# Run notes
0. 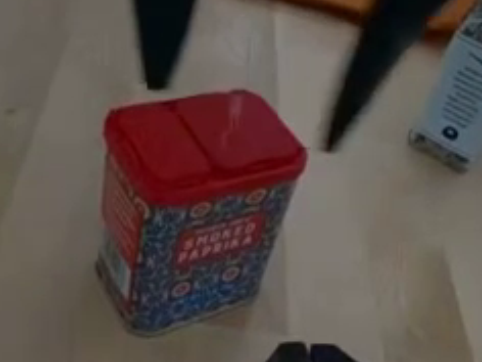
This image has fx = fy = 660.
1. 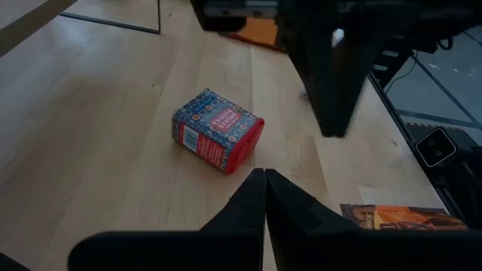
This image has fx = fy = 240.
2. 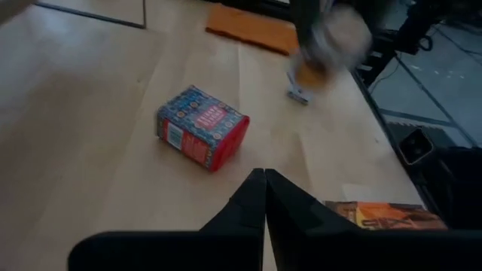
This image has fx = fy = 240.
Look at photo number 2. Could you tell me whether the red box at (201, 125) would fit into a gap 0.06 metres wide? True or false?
False.

